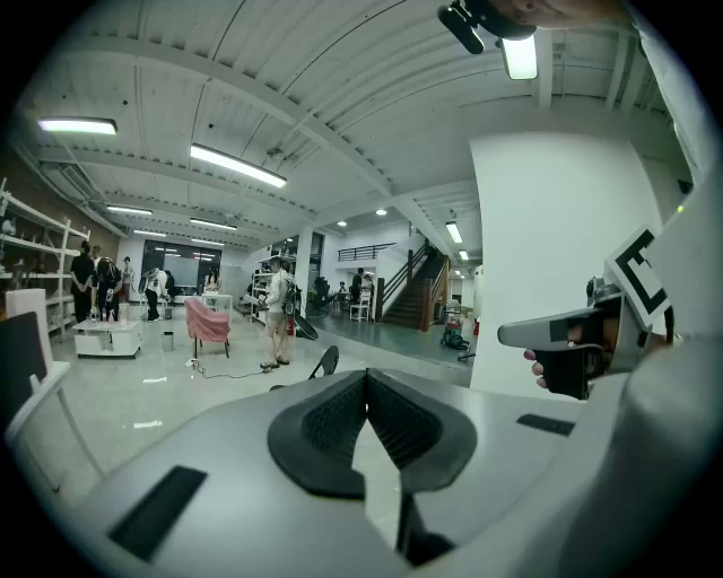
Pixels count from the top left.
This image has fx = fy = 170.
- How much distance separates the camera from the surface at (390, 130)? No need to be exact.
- 144 cm
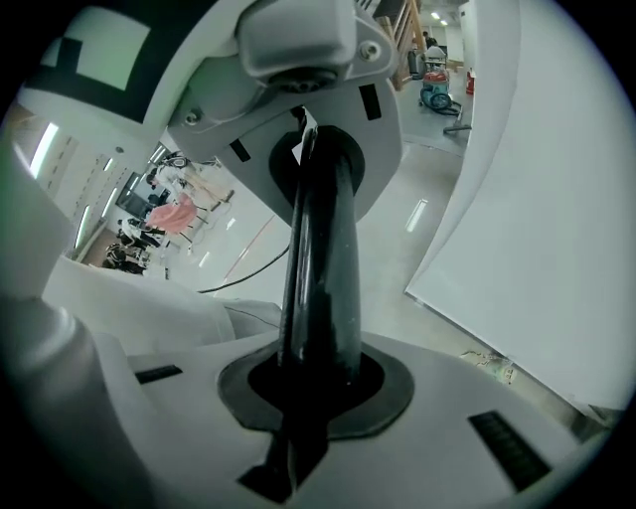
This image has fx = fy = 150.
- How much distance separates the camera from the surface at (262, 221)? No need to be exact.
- 165 cm
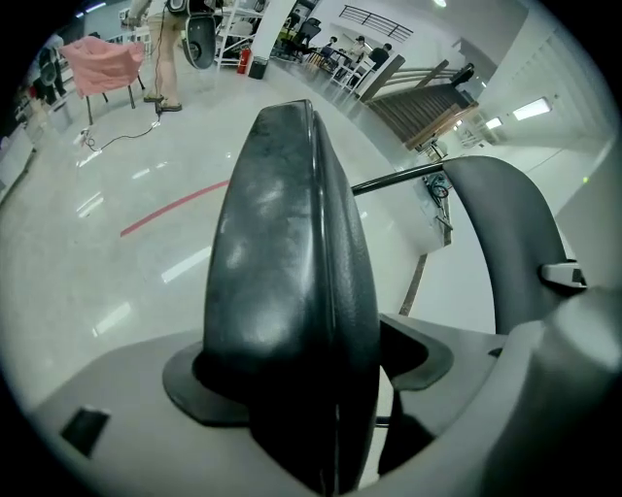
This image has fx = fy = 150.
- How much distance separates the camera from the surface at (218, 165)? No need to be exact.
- 74 cm
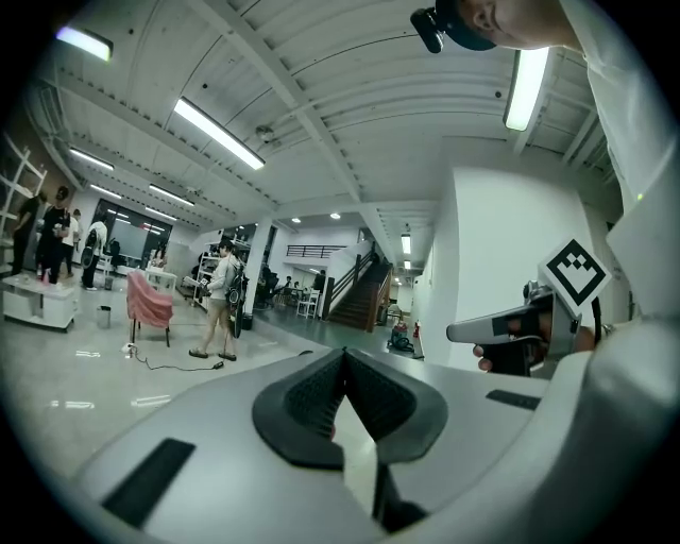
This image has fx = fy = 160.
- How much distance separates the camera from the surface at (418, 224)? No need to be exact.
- 327 cm
